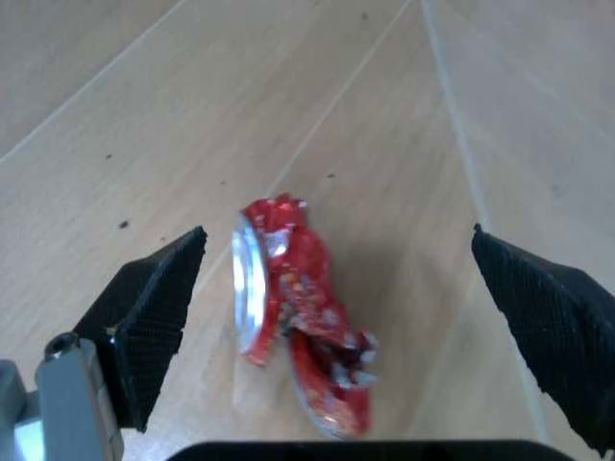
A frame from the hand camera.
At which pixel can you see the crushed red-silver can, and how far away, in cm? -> x=292, y=322, 15.2cm
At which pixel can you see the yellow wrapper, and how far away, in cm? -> not in frame
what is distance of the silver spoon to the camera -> silver spoon not found
